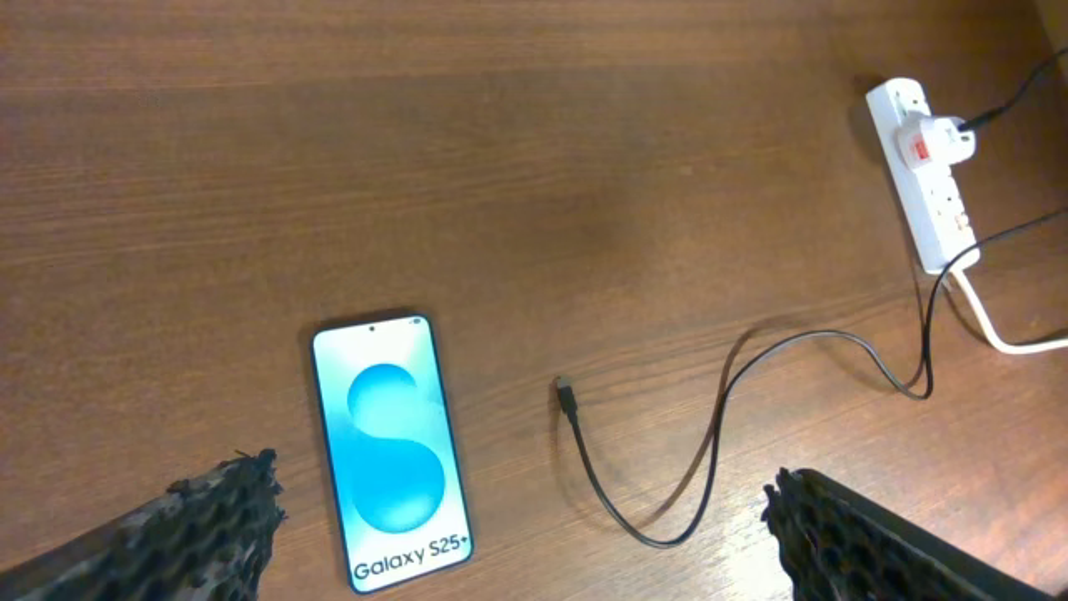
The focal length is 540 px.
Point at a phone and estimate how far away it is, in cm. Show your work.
Position in the image: (391, 449)
Opposite edges: (331, 464), (452, 441)
Size in the image = sqrt((452 - 331)^2 + (464 - 441)^2) = 123 px
Physical size ≈ 7.3 cm
Distance from the camera = focal length * physical size / size in the image = 540 * 7.3 / 123 = 32.0 cm
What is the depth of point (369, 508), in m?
0.32
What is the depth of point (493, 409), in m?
0.37
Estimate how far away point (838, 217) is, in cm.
52.7
